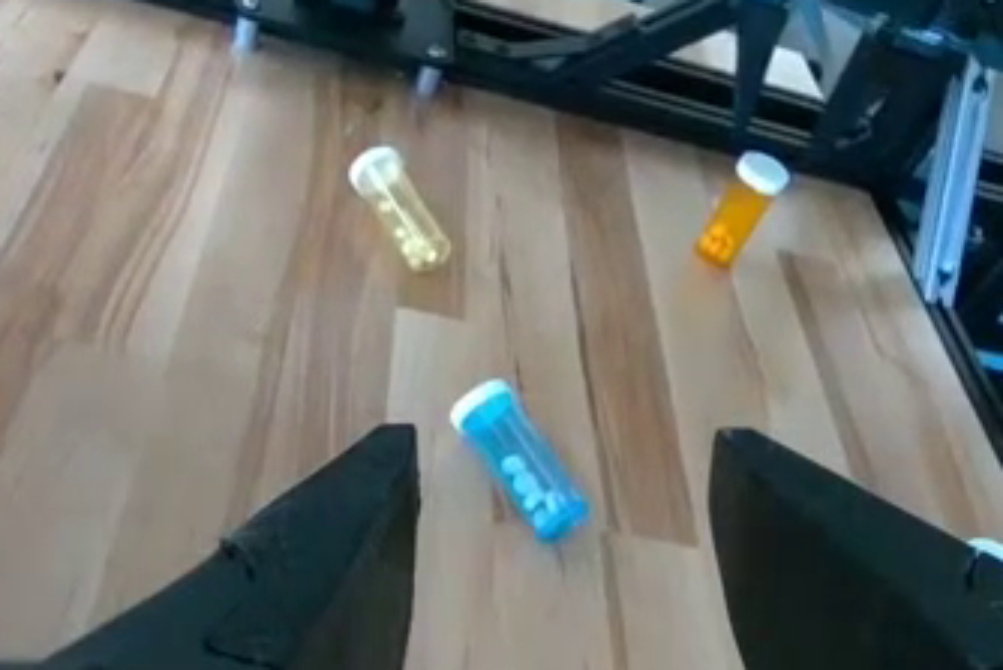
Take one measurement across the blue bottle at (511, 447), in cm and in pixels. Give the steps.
Real size: about 6.6 cm
Endpoints: (470, 391), (572, 529)
Size in the image = sqrt((572 - 470)^2 + (529 - 391)^2) = 172 px
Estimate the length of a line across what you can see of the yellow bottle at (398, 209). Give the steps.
Real size: about 6.5 cm
Endpoints: (367, 154), (433, 269)
Size in the image = sqrt((433 - 367)^2 + (269 - 154)^2) = 133 px
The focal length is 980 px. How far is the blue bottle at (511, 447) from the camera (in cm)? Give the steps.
Depth = focal length * real size / size in the image = 980 * 6.6 / 172 = 37.6 cm
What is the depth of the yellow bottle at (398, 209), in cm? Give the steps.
Depth = focal length * real size / size in the image = 980 * 6.5 / 133 = 47.9 cm
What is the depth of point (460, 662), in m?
0.33
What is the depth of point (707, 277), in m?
0.53
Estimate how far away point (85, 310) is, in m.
0.39
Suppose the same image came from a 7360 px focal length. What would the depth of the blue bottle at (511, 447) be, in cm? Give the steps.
Depth = focal length * real size / size in the image = 7360 * 6.6 / 172 = 282.4 cm
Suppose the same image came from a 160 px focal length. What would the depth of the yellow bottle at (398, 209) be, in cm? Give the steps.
Depth = focal length * real size / size in the image = 160 * 6.5 / 133 = 7.8 cm
